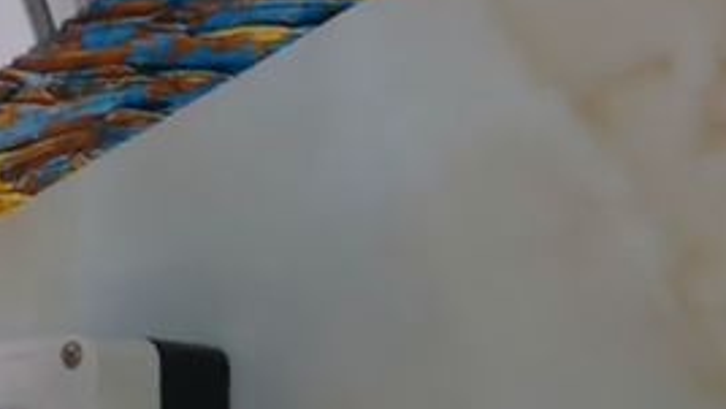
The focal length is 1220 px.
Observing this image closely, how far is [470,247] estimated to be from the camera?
0.392m

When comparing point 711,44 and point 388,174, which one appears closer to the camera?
point 711,44

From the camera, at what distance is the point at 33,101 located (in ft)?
1.588

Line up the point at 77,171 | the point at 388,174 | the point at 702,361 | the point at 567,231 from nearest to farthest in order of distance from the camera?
the point at 702,361
the point at 567,231
the point at 388,174
the point at 77,171

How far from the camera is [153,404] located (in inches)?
15.23

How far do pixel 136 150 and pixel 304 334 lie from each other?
0.096 metres

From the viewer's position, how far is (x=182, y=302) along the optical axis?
1.442ft

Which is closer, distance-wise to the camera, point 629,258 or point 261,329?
point 629,258

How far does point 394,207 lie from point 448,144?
2.7 cm

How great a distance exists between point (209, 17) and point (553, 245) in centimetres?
15.5

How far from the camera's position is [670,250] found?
0.361 m

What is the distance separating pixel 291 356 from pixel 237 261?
39 millimetres

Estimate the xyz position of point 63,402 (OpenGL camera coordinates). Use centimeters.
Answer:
(-8.5, -5.7, -36.8)

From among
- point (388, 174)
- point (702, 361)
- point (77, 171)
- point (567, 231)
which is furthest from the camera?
point (77, 171)

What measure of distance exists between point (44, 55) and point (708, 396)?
0.278 m

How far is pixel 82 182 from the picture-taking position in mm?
467

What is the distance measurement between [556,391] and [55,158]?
8.33 inches

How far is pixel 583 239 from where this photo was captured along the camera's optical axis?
375mm

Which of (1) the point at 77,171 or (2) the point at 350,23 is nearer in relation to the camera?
(2) the point at 350,23

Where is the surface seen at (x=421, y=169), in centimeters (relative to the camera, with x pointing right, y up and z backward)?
(1.9, 1.2, -40.5)

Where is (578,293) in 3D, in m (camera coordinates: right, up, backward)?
(0.066, -0.027, -0.372)

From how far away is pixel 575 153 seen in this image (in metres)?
0.381

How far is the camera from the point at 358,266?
410 mm
